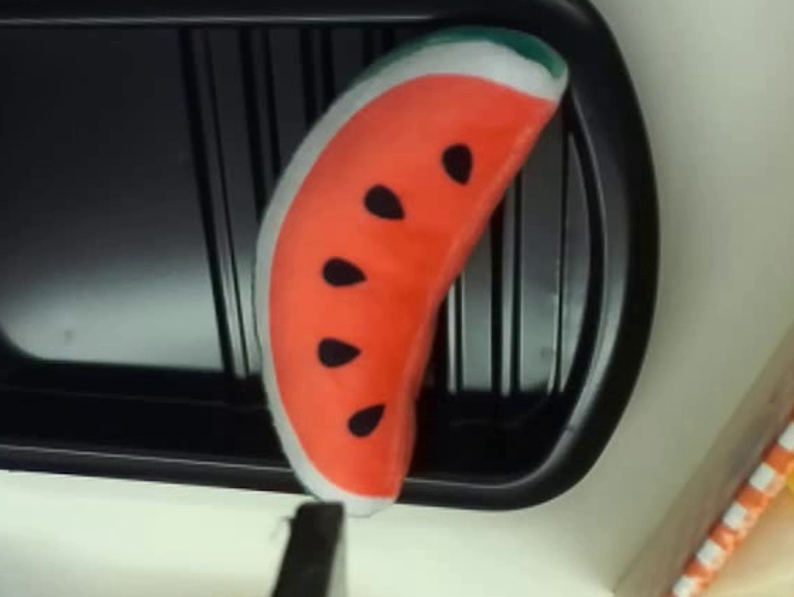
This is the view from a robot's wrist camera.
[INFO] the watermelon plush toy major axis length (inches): 5
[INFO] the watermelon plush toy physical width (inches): 2
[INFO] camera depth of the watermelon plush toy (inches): 9
